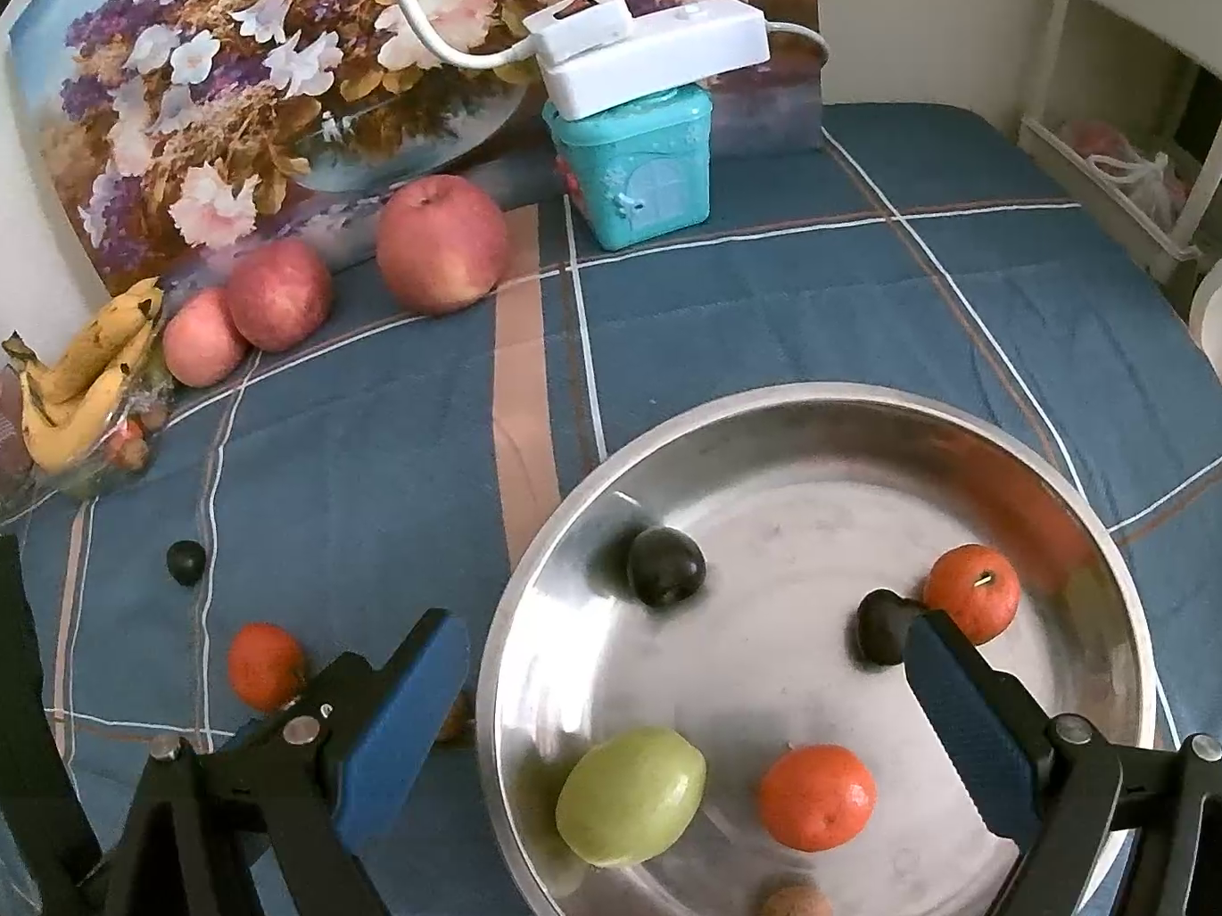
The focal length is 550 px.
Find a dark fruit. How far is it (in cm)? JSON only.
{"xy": [663, 563], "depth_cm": 18.6}
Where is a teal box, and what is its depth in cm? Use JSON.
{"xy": [638, 160], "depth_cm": 25.0}
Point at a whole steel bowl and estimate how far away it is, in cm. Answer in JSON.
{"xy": [811, 494], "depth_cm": 21.1}
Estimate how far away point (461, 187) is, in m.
0.250
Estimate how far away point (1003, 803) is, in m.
0.062
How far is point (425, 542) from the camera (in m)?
0.213
